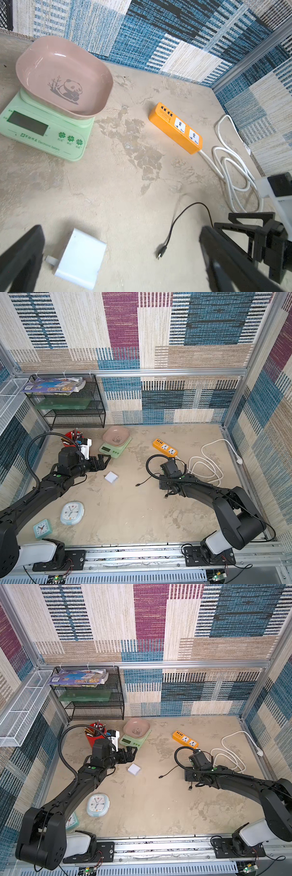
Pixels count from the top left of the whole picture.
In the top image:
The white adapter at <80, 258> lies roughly 146 mm from the fingertips.
